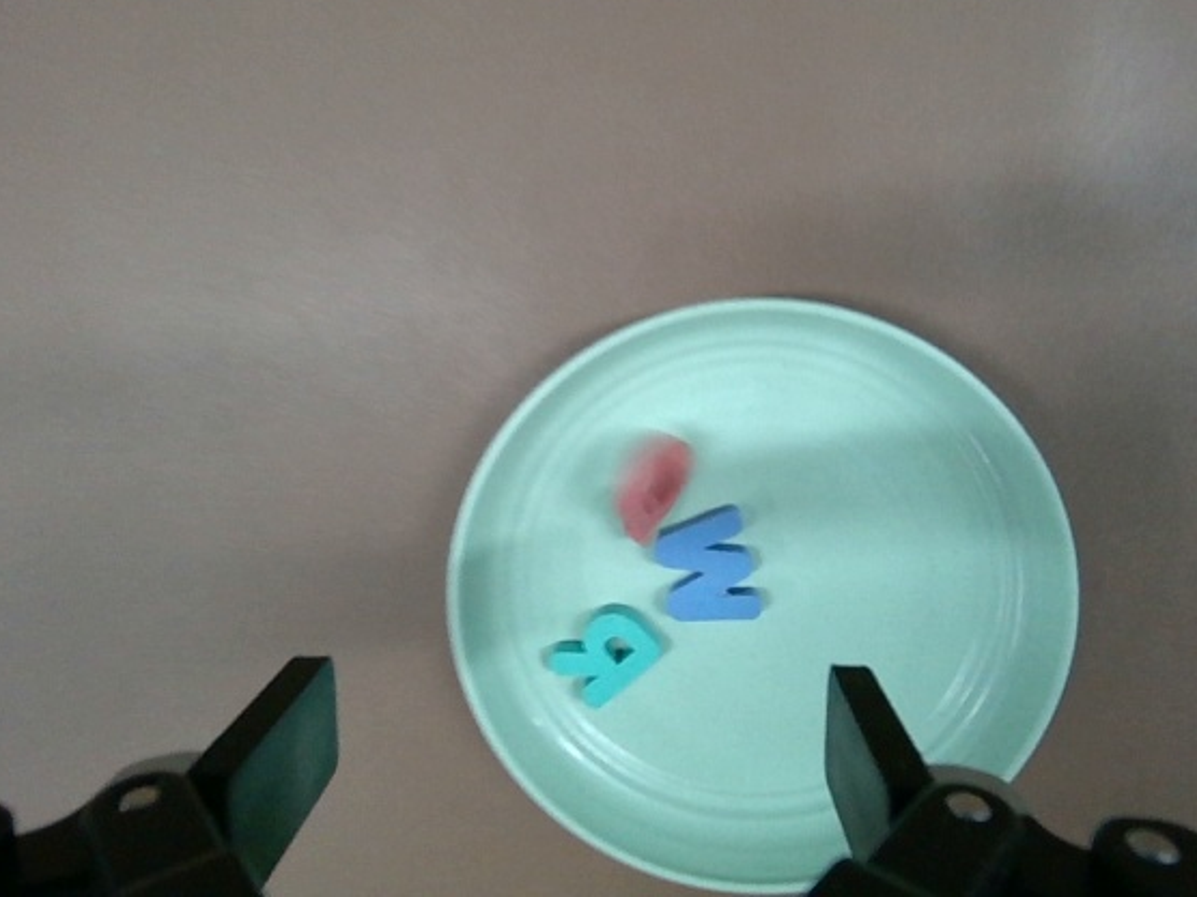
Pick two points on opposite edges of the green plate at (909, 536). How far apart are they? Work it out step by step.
Real size ~ 19.9 cm
Opposite edges: (485, 731), (1028, 437)
Size in the image = sqrt((1028 - 485)**2 + (731 - 437)**2) = 617 px
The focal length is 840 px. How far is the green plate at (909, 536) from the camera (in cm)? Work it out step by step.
Distance = focal length * real size / size in the image = 840 * 19.9 / 617 = 27.1 cm
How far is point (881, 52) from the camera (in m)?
0.267
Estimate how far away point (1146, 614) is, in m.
0.286
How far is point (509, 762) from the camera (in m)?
0.278
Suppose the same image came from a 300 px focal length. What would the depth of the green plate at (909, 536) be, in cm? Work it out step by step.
Distance = focal length * real size / size in the image = 300 * 19.9 / 617 = 9.7 cm
